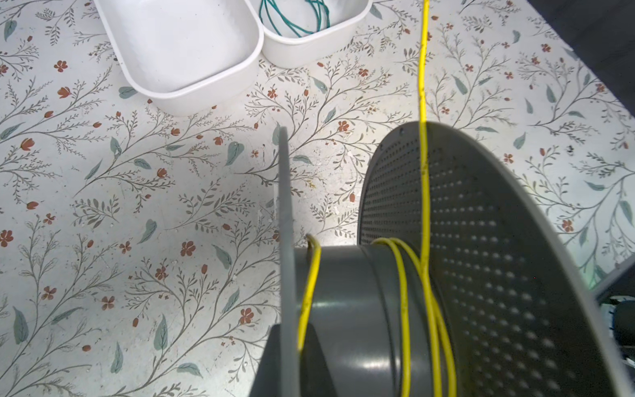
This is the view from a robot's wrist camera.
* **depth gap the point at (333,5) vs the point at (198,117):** 7.1 cm
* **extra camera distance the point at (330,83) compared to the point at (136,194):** 8.2 cm
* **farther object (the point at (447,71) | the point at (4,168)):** the point at (447,71)
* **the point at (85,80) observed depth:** 32.5 cm
